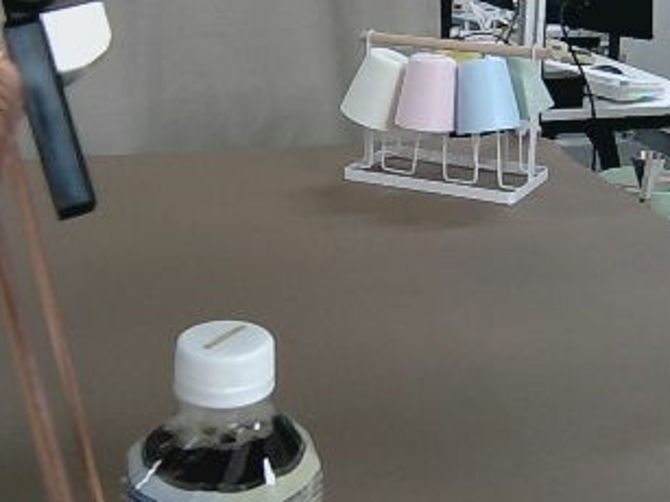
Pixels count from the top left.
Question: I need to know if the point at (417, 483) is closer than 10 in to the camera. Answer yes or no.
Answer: no

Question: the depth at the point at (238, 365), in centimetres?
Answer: 30.9

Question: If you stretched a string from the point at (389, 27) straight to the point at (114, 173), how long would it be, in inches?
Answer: 34.3

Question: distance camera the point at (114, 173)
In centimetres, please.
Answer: 129.6

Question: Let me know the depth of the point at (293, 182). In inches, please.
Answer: 49.7

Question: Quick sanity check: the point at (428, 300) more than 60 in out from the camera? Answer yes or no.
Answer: no

